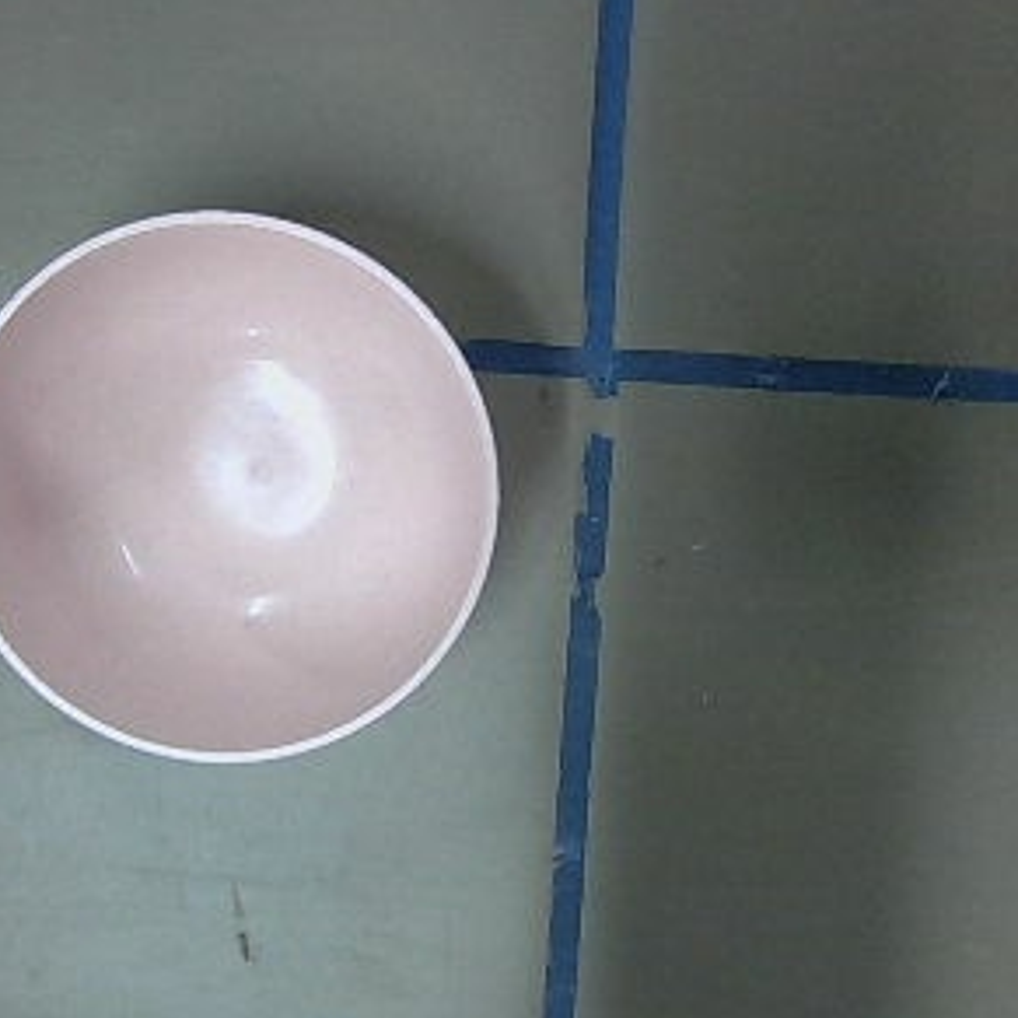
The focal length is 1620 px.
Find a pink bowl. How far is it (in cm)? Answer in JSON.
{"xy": [225, 467], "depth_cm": 49.5}
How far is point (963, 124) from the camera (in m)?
0.48
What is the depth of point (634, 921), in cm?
51.8
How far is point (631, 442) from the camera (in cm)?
49.9
